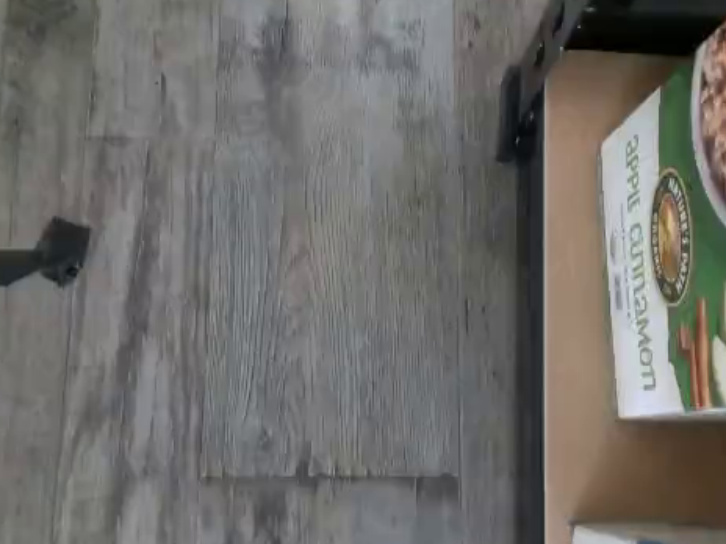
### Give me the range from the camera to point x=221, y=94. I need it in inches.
20.1 inches

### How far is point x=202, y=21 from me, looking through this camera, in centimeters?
51.9 centimeters

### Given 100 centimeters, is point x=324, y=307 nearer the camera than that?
yep

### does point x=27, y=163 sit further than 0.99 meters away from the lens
nope

